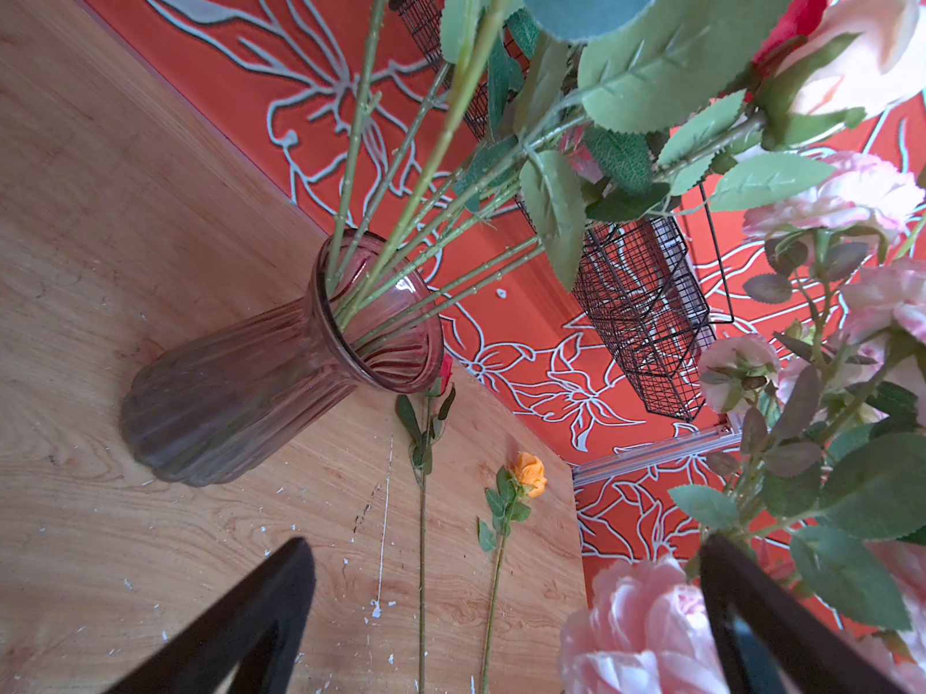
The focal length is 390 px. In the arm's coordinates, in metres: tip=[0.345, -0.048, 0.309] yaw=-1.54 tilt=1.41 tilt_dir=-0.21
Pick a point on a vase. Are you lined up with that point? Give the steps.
Vase: at (238, 388)
Where the gripper would land if lowered vertically: (22, 684)
Offset right in the image ≈ -0.016 m, ignoring height (the point only appears right of the landing spot because of the viewpoint)
Offset up in the image ≈ 0.119 m
Image right, in the arm's axes = (cos(yaw), sin(yaw)) = (cos(-1.54), sin(-1.54)) = (0.031, -1.000)
Image up, in the arm's axes = (-sin(yaw), cos(yaw)) = (1.000, 0.031)
Move = offset right × image right + offset up × image up = -0.016 × (0.031, -1.000) + 0.119 × (1.000, 0.031) = (0.119, 0.020) m
Goal = tip + move = (0.345, -0.048) + (0.119, 0.020) = (0.464, -0.028) m
Distance to move = √(0.119² + 0.020²) = 0.121 m
Lined up (within 0.02 m)? 0.121 ≥ 0.02, so no
